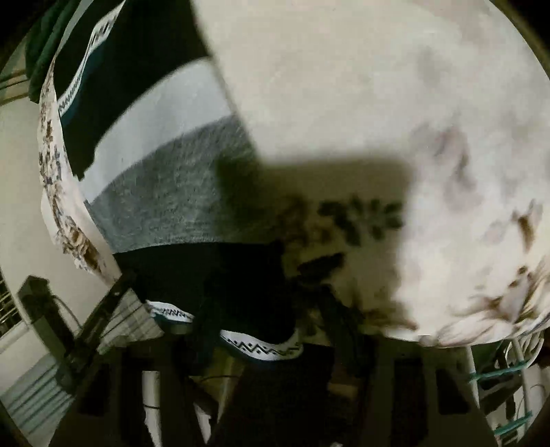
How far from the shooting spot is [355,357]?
0.069m
